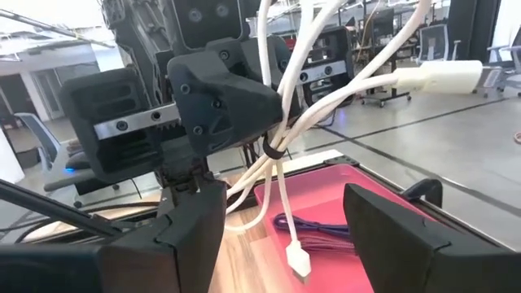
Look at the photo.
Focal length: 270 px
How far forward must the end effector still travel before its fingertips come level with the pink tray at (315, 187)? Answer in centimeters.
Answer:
36.0
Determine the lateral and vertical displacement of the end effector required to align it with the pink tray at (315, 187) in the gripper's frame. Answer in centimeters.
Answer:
9.4 right, 19.7 down
